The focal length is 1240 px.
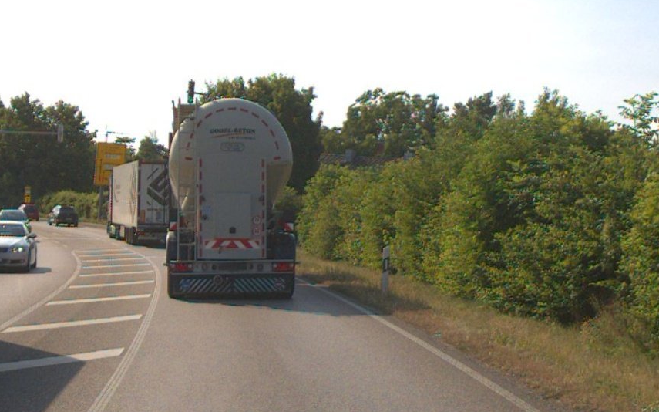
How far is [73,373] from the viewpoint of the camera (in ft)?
41.1

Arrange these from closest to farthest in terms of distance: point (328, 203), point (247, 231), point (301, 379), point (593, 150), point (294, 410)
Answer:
point (294, 410) → point (301, 379) → point (593, 150) → point (247, 231) → point (328, 203)

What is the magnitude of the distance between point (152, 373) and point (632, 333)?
20.2 feet

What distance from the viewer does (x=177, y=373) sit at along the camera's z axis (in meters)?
12.6

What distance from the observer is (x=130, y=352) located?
1441cm

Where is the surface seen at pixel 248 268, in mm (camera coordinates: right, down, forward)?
(-1558, 1149, 23787)

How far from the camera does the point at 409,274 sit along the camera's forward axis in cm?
3130

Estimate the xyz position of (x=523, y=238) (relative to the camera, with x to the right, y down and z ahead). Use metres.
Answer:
(3.17, 0.50, 20.38)

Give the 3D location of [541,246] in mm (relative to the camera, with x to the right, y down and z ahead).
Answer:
(3389, 617, 20009)

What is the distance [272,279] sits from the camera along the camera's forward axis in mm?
23838

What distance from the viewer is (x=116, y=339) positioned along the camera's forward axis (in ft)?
52.8

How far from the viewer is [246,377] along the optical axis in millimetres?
12361

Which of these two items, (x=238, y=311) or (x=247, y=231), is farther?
(x=247, y=231)

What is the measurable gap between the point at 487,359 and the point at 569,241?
5.68 metres

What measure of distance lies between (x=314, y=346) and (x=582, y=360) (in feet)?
10.9

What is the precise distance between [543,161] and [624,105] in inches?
167

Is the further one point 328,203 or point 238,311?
point 328,203

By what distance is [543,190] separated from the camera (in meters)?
21.0

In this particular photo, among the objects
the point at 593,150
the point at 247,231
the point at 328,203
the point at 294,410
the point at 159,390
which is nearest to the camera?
the point at 294,410

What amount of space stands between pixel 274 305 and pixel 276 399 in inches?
453

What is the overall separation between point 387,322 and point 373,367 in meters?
5.75

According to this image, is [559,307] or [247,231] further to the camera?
[247,231]

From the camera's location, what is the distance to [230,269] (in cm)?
2374
